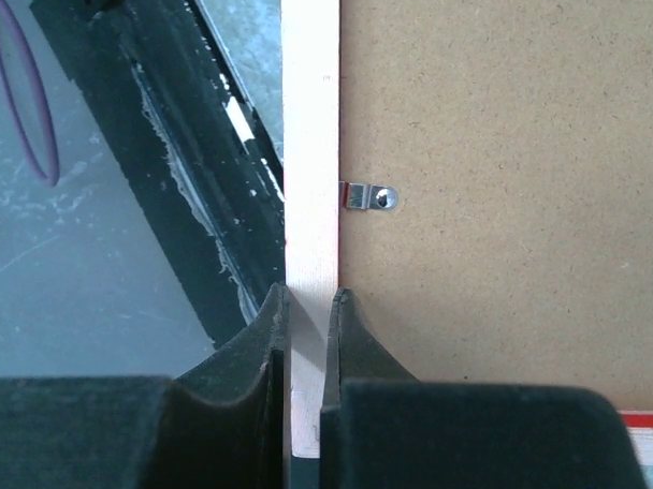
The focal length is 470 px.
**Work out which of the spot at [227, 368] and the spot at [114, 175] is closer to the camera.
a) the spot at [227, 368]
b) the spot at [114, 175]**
a

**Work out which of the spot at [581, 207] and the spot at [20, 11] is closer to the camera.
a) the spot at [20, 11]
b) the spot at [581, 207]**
b

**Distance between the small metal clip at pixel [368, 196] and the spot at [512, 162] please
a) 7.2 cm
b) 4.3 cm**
b

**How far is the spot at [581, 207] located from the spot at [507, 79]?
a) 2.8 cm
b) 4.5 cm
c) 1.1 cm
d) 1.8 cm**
b

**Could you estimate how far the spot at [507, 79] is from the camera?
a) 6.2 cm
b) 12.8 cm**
b

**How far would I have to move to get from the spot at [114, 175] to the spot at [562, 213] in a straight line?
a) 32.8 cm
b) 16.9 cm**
a

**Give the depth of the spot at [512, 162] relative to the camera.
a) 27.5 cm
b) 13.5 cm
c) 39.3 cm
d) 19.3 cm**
b

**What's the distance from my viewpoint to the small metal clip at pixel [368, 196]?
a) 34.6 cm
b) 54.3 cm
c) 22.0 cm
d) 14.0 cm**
d

